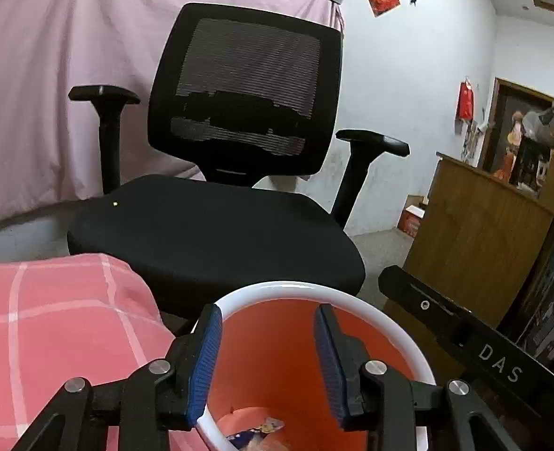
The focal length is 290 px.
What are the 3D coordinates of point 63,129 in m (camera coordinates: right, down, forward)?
(-0.625, -0.296, 0.651)

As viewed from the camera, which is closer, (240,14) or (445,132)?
(240,14)

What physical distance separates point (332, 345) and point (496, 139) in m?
4.093

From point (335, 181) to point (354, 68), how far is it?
64.4 centimetres

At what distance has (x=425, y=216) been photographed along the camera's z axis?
32.68 inches

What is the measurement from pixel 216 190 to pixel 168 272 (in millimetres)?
324

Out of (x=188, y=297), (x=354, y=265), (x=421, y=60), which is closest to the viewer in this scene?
(x=188, y=297)

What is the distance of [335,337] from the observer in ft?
0.309

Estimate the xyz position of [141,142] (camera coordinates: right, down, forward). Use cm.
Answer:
(-44.1, -27.8, 85.0)

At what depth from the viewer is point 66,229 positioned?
2.686 feet

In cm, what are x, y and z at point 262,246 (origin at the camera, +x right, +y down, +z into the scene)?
(-2.2, 3.3, 45.3)

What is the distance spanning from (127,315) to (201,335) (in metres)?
0.171

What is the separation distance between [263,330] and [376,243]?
1.731m

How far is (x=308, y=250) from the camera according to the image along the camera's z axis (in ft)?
1.516

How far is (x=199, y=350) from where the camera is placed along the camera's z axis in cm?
8.5

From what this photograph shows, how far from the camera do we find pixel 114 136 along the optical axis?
20.20 inches

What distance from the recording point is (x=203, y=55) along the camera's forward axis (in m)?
0.630

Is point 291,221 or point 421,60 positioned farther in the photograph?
point 421,60

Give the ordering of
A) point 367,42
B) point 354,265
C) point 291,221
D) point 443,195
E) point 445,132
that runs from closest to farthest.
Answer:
point 354,265
point 291,221
point 443,195
point 367,42
point 445,132

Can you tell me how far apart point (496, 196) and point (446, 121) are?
2003 millimetres

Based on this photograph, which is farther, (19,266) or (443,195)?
(443,195)

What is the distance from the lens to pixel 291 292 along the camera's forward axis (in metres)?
0.369

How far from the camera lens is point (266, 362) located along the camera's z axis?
1.272ft
